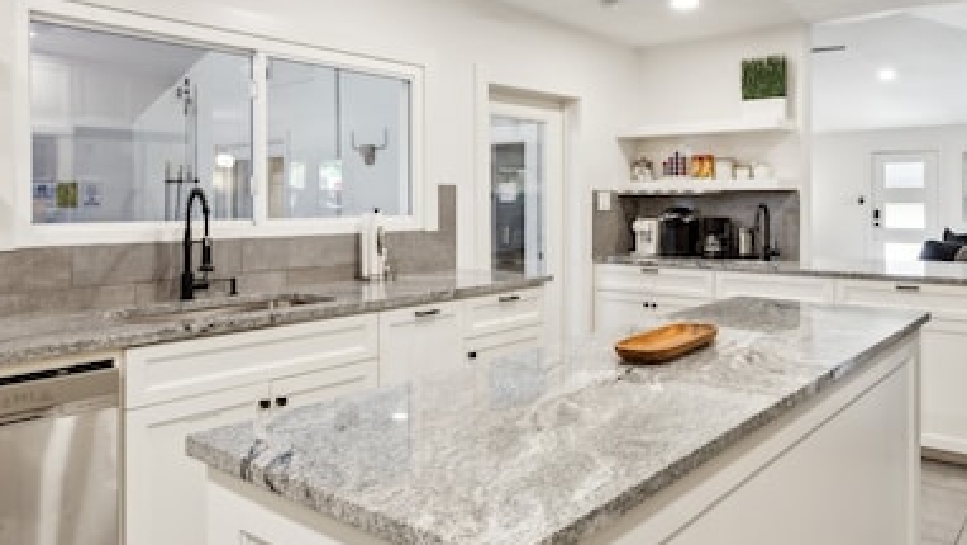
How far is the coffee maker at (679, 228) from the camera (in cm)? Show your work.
Edge pixels: (679, 206), (679, 257)
Real span ≈ 35.3 cm
Span in the image = 257 - 206 = 51 px
Focal length ≈ 730 px
Depth = focal length · real span / span in the image = 730 · 35.3 / 51 = 505.3 cm
